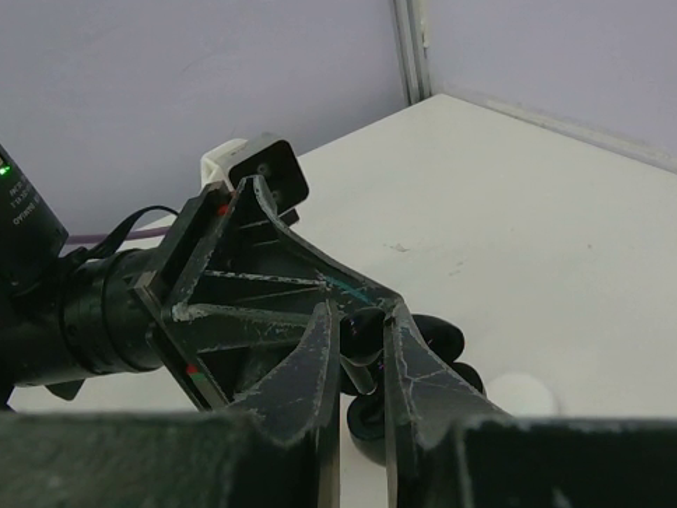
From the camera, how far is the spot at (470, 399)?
8.2 cm.
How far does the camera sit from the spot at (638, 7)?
Estimated at 47.6 cm.
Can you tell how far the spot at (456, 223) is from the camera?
Approximately 53.5 cm.
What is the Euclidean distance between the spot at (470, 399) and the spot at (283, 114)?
The distance is about 71.3 cm.
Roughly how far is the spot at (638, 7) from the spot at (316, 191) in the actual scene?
They're about 37.6 cm apart.
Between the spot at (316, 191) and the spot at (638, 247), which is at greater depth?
The spot at (316, 191) is deeper.
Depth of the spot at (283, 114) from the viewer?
It's 75.6 cm away.
